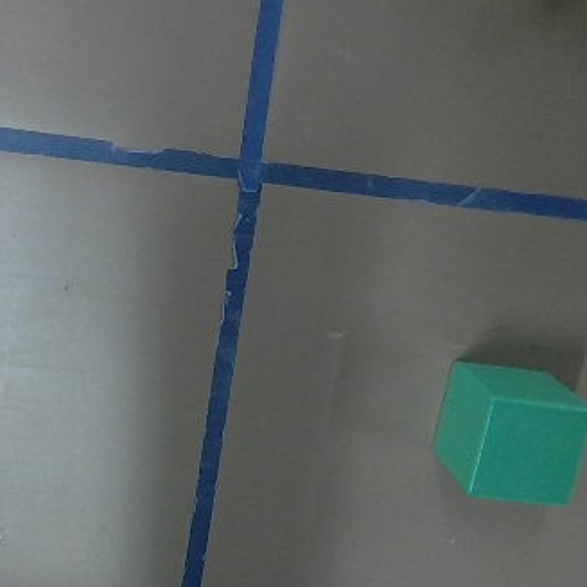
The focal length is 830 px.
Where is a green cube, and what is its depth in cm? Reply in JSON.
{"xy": [514, 428], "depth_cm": 36.9}
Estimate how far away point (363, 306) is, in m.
0.401
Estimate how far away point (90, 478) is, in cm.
42.1
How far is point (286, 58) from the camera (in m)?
0.366
